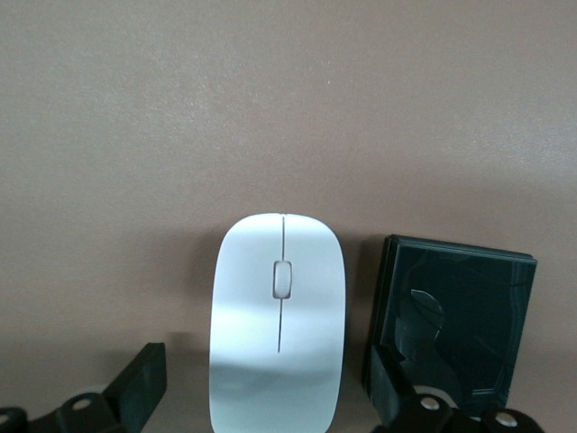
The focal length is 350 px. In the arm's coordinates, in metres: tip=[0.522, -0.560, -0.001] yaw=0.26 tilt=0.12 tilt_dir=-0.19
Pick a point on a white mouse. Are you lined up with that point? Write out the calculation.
White mouse: at (278, 321)
Going straight down, the gripper lands at: (269, 352)
Gap right in the picture: about 0.004 m
Gap up in the picture: about 0.020 m
Picture right, in the arm's axes = (cos(yaw), sin(yaw)) = (cos(0.26), sin(0.26)) = (0.966, 0.257)
Picture up, in the arm's axes = (-sin(yaw), cos(yaw)) = (-0.257, 0.966)
Move = gap right * picture right + gap up * picture up = 0.004 * (0.966, 0.257) + 0.020 * (-0.257, 0.966) = (-0.001, 0.020) m
New position = tip + move = (0.522, -0.560) + (-0.001, 0.020) = (0.521, -0.540) m
Distance to move = sqrt((-0.001)^2 + 0.020^2) = 0.02002 m
Lined up (within 0.02 m)? 0.02002 >= 0.02, so no
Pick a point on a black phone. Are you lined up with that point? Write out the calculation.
Black phone: at (455, 316)
Going straight down, the gripper lands at: (269, 352)
Gap right in the picture: about 0.086 m
Gap up in the picture: about 0.016 m
Picture right, in the arm's axes = (cos(yaw), sin(yaw)) = (cos(0.26), sin(0.26)) = (0.966, 0.257)
Picture up, in the arm's axes = (-sin(yaw), cos(yaw)) = (-0.257, 0.966)
Move = gap right * picture right + gap up * picture up = 0.086 * (0.966, 0.257) + 0.016 * (-0.257, 0.966) = (0.079, 0.038) m
New position = tip + move = (0.522, -0.560) + (0.079, 0.038) = (0.601, -0.522) m
Distance to move = sqrt(0.079^2 + 0.038^2) = 0.088 m
Lined up (within 0.02 m)? 0.088 >= 0.02, so no
